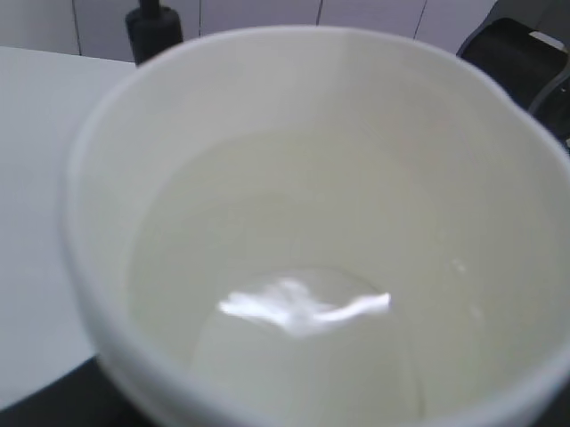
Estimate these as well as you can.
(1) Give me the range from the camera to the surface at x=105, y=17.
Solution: 4.0 feet.
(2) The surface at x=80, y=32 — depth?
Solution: 4.0 feet.
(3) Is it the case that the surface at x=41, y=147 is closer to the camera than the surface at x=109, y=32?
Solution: Yes.
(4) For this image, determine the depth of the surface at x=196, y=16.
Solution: 4.0 feet.
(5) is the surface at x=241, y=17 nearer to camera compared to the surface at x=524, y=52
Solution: No.
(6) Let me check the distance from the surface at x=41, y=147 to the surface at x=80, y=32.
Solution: 3.1 feet.
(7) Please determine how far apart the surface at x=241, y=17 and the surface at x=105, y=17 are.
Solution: 1.2 feet.
